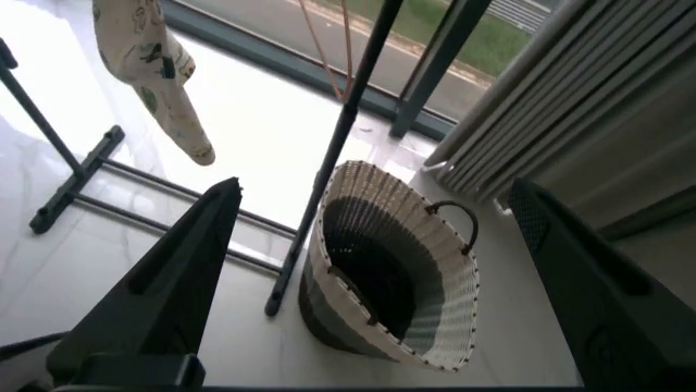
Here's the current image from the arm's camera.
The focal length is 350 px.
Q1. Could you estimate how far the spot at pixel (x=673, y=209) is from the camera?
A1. 122.0 centimeters

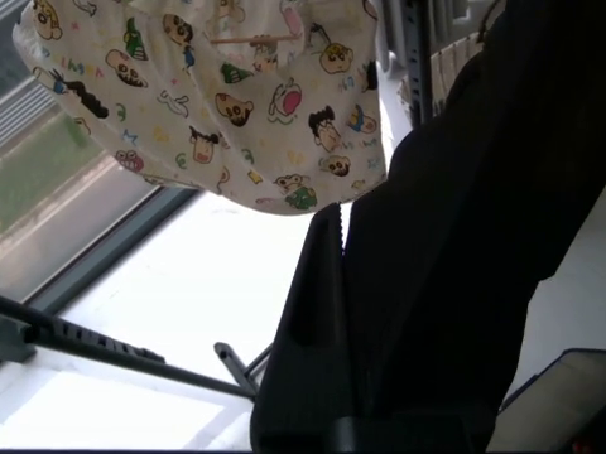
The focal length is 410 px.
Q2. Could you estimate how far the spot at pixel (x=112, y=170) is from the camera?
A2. 141.9 centimeters

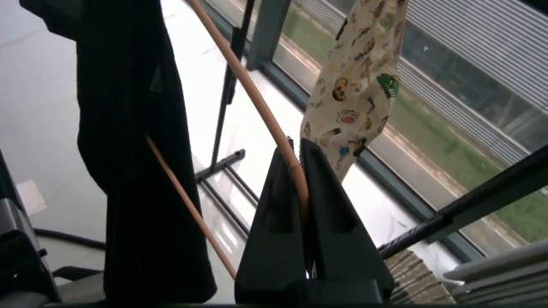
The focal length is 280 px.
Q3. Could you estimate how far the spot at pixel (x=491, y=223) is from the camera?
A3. 126.2 centimeters

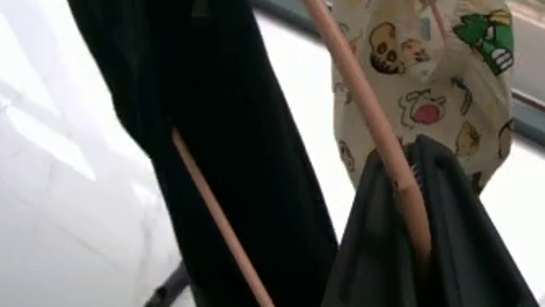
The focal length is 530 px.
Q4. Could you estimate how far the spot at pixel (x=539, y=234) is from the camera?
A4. 124.7 centimeters

